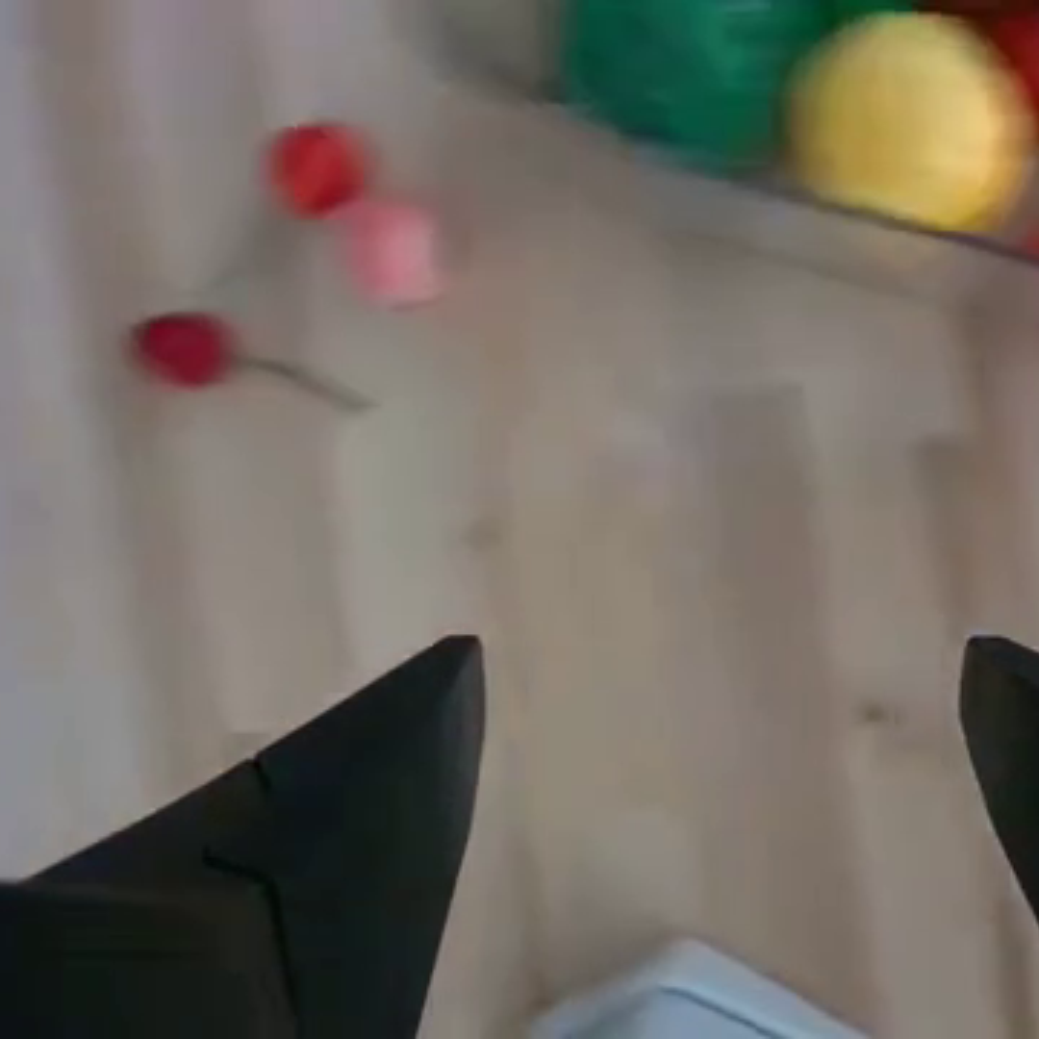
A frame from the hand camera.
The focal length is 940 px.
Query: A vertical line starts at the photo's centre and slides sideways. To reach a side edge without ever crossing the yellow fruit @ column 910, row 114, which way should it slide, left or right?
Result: left
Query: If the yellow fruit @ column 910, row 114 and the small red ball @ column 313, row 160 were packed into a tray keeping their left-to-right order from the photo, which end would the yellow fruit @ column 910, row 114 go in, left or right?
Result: right
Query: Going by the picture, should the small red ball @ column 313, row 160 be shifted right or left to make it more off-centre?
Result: left
